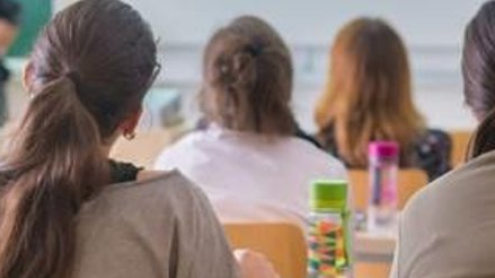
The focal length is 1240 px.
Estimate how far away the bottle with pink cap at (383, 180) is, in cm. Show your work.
Opposite edges: (384, 140), (382, 231)
Physical span: about 22.8 cm
Span in pixels = sqrt((384 - 382)^2 + (231 - 140)^2) = 91 px
Distance from the camera = focal length * physical span / span in pixels = 1240 * 22.8 / 91 = 310.7 cm
